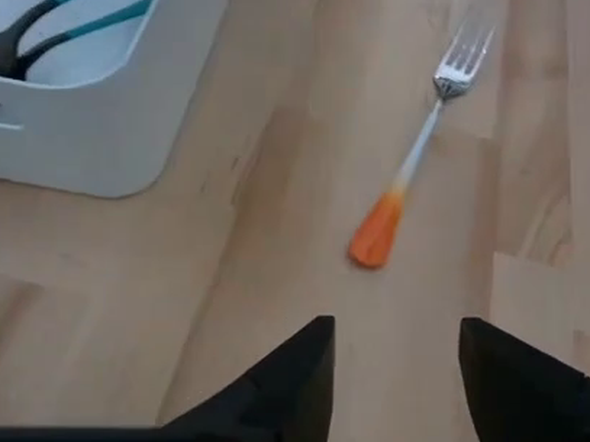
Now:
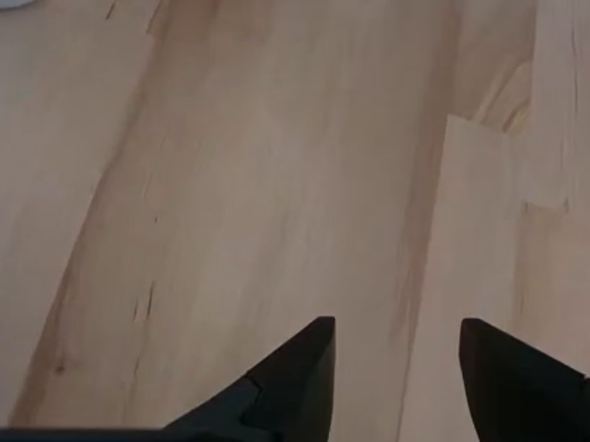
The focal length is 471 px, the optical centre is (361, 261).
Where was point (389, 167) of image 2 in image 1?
[441, 306]
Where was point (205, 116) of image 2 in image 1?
[277, 271]
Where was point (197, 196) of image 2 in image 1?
[270, 343]
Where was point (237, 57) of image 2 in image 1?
[303, 217]
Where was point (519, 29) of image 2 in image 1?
[555, 169]
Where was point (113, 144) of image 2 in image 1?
[201, 300]
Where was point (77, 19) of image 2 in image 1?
[177, 198]
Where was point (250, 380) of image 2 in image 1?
on the gripper
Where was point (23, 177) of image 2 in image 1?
[128, 333]
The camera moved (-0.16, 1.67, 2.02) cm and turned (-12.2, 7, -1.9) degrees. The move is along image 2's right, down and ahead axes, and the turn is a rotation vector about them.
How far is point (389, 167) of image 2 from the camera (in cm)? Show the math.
In image 1: (441, 306)
Lens distortion: small
Without the rotation = (441, 306) rotated by (12.2, -7, 1.9) degrees = (383, 207)
Parallax in y = 207 - 167 = 40 px
Pixels from centre = 207 - 261 = -54 px
Depth = (focal length · move down - pixels from centre · move ahead) / parallax = (471 · 1.67 - (-54) · 2.02) / 40 = (786.57 - (-109.08)) / 40 = 895.65 / 40 = 22.4 cm
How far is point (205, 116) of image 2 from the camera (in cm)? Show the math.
In image 1: (277, 271)
Lens distortion: small
Without the rotation = (277, 271) rotated by (12.2, -7, 1.9) degrees = (215, 164)
Parallax in y = 164 - 116 = 48 px
Pixels from centre = 164 - 261 = -97 px
Depth = (focal length · move down - pixels from centre · move ahead) / parallax = (471 · 1.67 - (-97) · 2.02) / 48 = (786.57 - (-195.94)) / 48 = 982.51 / 48 = 20.5 cm
